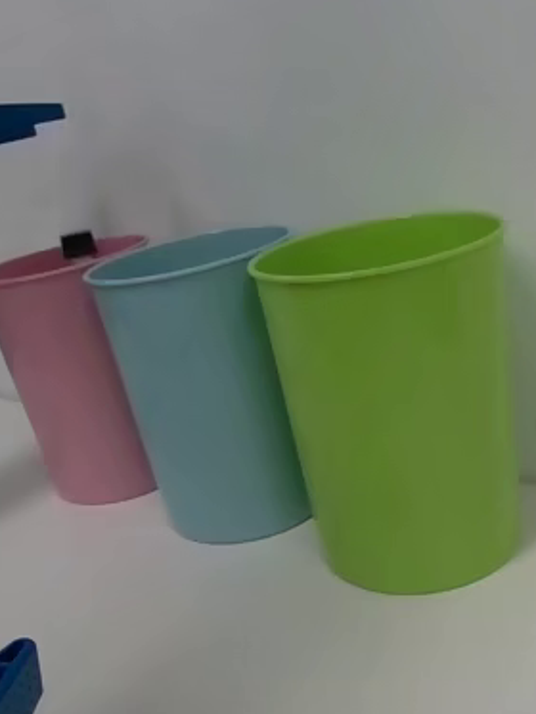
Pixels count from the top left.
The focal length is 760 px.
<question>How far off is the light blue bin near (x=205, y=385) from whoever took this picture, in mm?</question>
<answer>547 mm.</answer>
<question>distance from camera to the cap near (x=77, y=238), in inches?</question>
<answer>28.1 in.</answer>
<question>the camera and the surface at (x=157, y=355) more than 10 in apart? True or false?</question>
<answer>True.</answer>
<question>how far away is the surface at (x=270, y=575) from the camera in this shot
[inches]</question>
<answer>21.6 in.</answer>
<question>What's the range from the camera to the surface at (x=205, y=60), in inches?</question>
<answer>25.9 in.</answer>
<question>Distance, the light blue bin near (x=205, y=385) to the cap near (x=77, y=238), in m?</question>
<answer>0.247 m.</answer>
